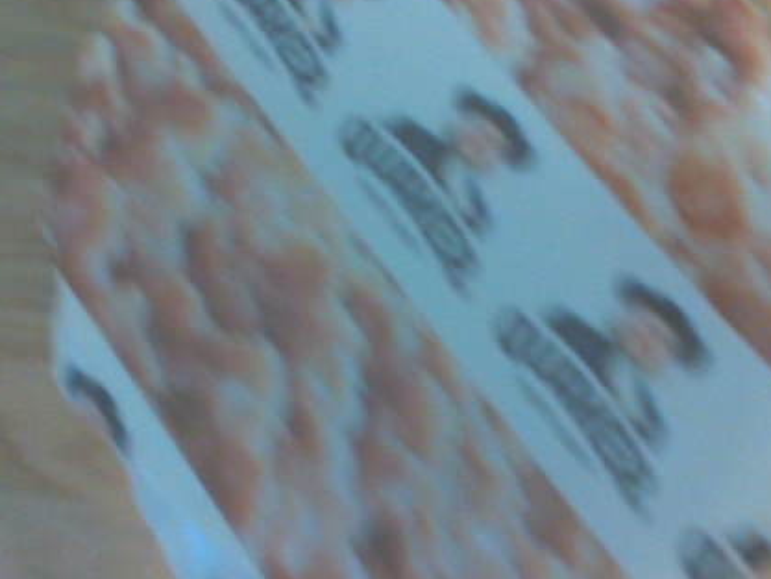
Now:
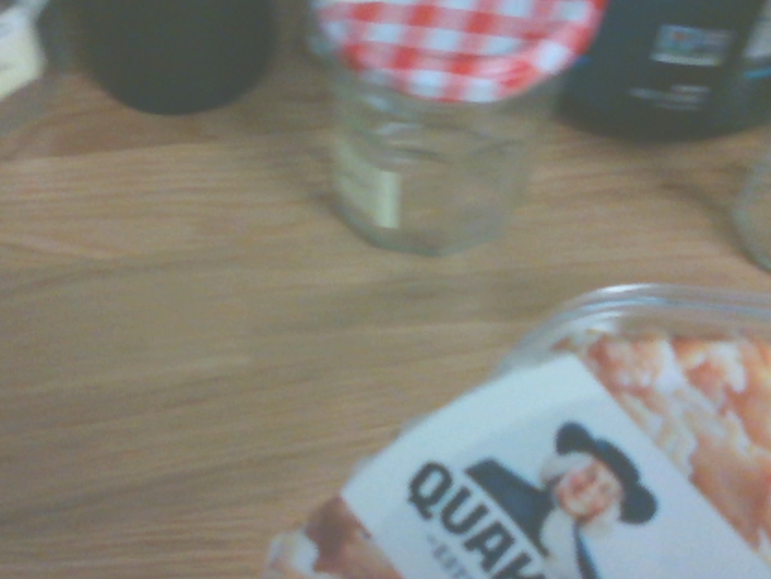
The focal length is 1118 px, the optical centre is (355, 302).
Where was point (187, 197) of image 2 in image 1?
out of view
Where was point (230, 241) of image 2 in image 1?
out of view
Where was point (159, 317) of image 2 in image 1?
out of view
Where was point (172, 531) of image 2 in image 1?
out of view
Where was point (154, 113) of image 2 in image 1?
out of view
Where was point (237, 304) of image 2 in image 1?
out of view
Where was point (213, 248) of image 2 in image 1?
out of view
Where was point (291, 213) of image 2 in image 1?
out of view
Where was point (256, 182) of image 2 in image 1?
out of view
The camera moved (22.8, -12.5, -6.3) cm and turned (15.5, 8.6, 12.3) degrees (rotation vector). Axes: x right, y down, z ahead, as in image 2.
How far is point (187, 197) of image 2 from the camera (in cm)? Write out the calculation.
In image 1: out of view, so can't triangulate
Depth: about 47.5 cm
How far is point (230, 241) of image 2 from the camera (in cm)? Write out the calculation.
In image 1: out of view, so can't triangulate
Depth: about 46.2 cm
